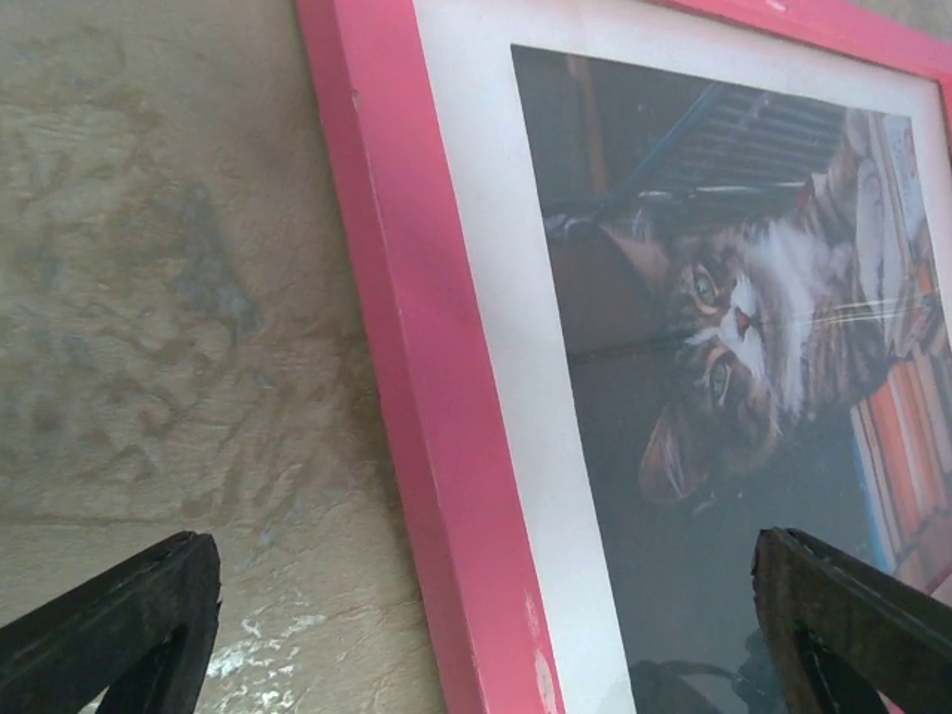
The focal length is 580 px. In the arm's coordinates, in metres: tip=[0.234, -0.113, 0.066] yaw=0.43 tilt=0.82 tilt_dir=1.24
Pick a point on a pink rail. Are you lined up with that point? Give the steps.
Pink rail: at (433, 432)
Spot straight below the gripper: (350, 520)
Error right in the picture: about 0.012 m
Error up in the picture: about 0.021 m
Picture right, in the arm's axes = (cos(yaw), sin(yaw)) = (cos(0.43), sin(0.43)) = (0.909, 0.417)
Picture up, in the arm's axes = (-sin(yaw), cos(yaw)) = (-0.417, 0.909)
Move = error right * picture right + error up * picture up = 0.012 * (0.909, 0.417) + 0.021 * (-0.417, 0.909) = (0.002, 0.024) m
New position = tip + move = (0.234, -0.113) + (0.002, 0.024) = (0.236, -0.089) m
Length of the move = sqrt(0.002^2 + 0.024^2) = 0.024 m
Lined up (within 0.02 m)? 0.024 >= 0.02, so no
